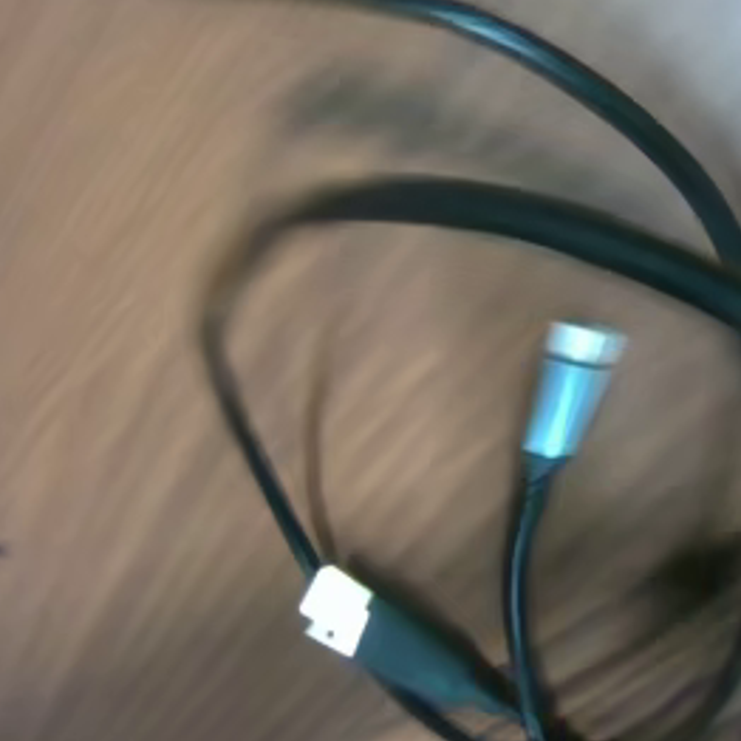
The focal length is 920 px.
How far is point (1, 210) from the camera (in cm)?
28.3
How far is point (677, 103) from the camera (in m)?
0.173
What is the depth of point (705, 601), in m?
0.183
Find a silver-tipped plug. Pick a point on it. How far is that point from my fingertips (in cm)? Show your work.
Where the fingertips would meet: at (420, 604), depth ≈ 9.5 cm
Silver-tipped plug: at (584, 346), depth ≈ 18.9 cm
Forward = object depth - fingertip depth = 18.9 - 9.5 = 9.4 cm
Right of the fingertips ≈ 3.3 cm
Down from the fingertips ≈ -1.9 cm
Distance = sqrt(forward^2 + right^2 + down^2) = sqrt(9.4^2 + 3.3^2 + (-1.9)^2) = 10.1 cm
